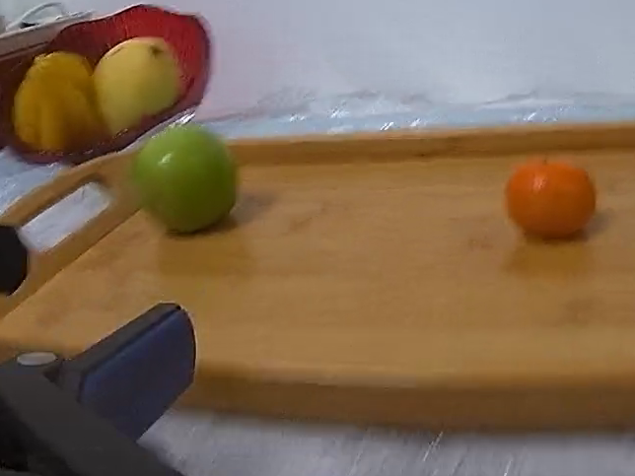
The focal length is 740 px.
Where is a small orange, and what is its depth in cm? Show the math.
Pixel: (549, 198)
Edge pixels: (505, 192), (594, 206)
Apparent span = sqrt((594 - 505)^2 + (206 - 192)^2) = 90 px
Real span: about 4.2 cm
Depth = focal length * real span / apparent span = 740 * 4.2 / 90 = 34.5 cm
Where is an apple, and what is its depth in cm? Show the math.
Pixel: (182, 171)
Edge pixels: (162, 130), (210, 226)
Apparent span = sqrt((210 - 162)^2 + (226 - 130)^2) = 107 px
Real span: about 5.8 cm
Depth = focal length * real span / apparent span = 740 * 5.8 / 107 = 40.1 cm
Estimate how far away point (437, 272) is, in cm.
32.2
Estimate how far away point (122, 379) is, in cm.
9.9
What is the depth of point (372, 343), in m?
0.273
